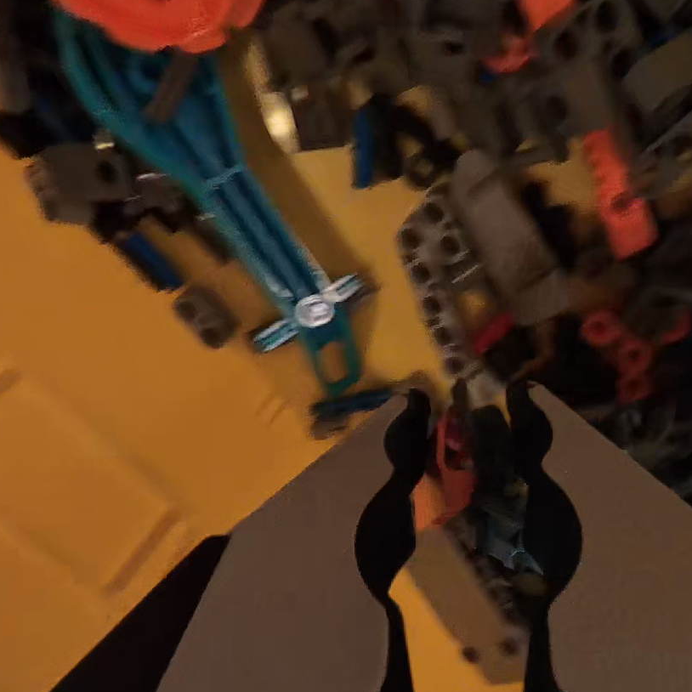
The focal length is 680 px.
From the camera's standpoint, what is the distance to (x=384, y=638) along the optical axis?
75 mm

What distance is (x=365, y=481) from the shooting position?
10.5cm

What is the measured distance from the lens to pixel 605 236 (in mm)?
149

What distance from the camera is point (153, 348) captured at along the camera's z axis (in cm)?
17.3

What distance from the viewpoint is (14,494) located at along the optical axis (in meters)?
0.134

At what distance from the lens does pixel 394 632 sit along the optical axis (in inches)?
2.99

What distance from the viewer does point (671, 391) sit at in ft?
0.481
